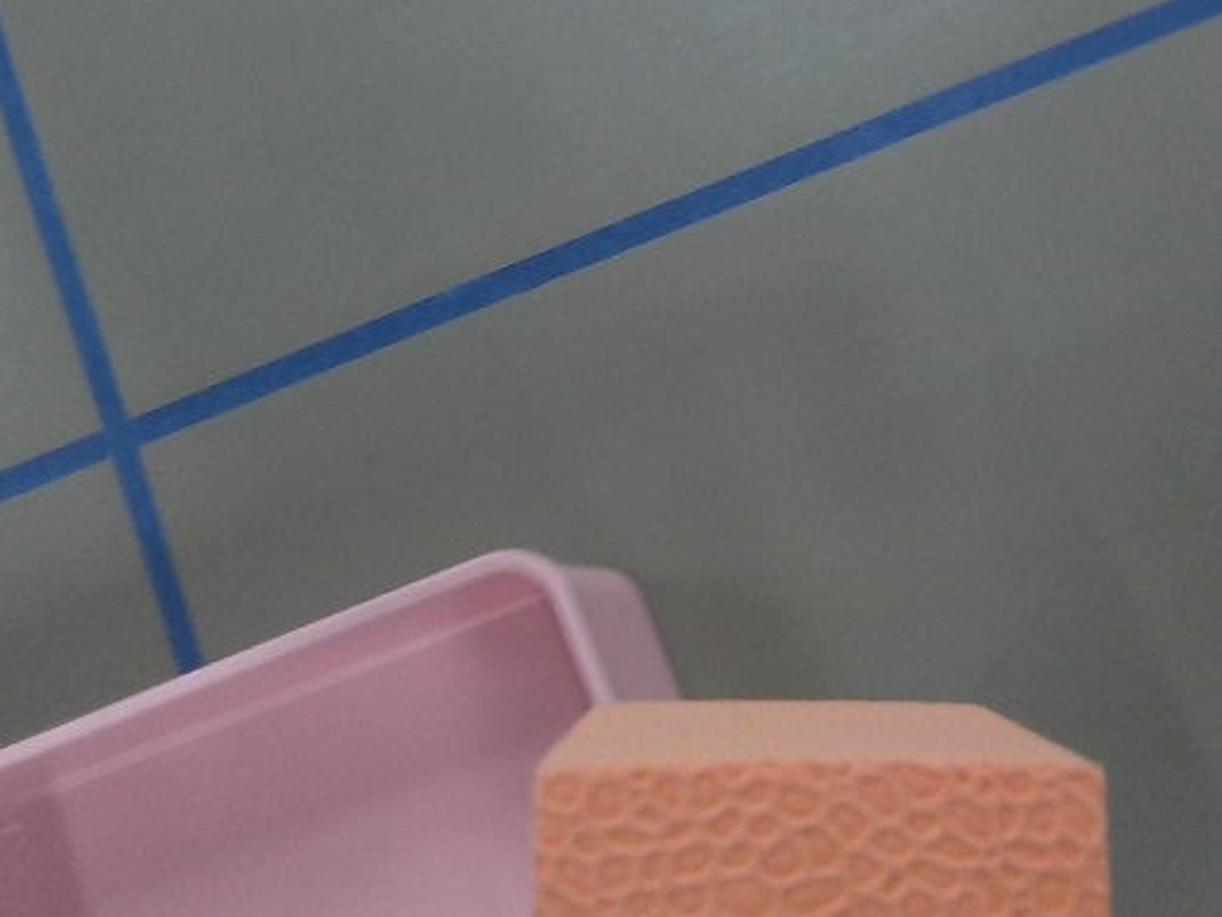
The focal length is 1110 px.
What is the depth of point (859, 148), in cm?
34.7
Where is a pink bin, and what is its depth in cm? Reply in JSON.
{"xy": [311, 802], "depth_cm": 34.7}
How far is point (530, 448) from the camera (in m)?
0.353
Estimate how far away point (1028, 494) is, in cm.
33.1
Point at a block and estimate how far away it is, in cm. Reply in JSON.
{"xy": [708, 831], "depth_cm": 11.9}
